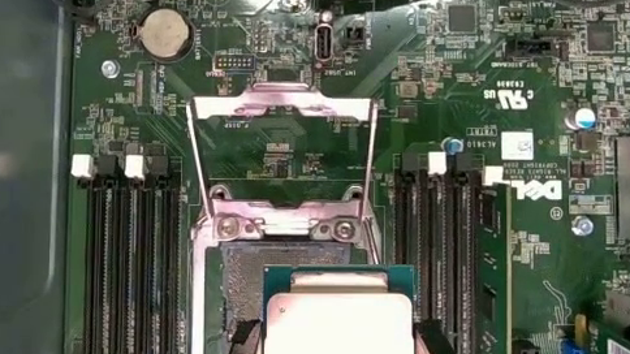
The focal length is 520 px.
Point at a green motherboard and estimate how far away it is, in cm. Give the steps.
Position in the image: (483, 76)
Edge pixels: (71, 183), (615, 184)
Size in pixels = √((615 - 71)² + (184 - 183)²) = 544 px
True size ≈ 22.3 cm
Depth = focal length · true size / size in pixels = 520 · 22.3 / 544 = 21.3 cm
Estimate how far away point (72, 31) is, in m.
0.217
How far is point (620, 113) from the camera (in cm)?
21.3
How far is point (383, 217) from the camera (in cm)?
21.1
